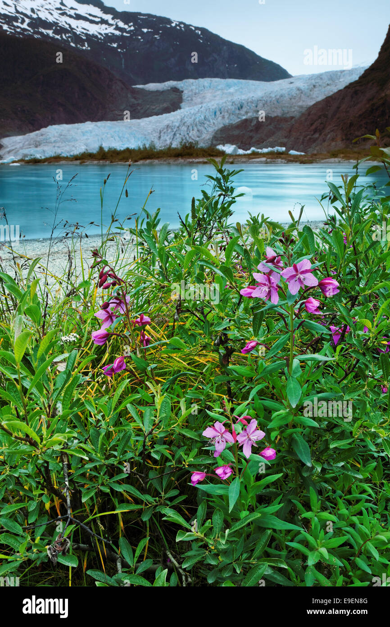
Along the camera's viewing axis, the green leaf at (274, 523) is 61.5 cm out.
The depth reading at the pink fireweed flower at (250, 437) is 61.6 cm.
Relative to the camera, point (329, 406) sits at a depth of 64.6 cm.
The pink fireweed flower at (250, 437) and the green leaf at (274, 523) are 11.6 cm apart.
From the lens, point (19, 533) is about 63.1 cm away.
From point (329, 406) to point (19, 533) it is 45.1 cm.
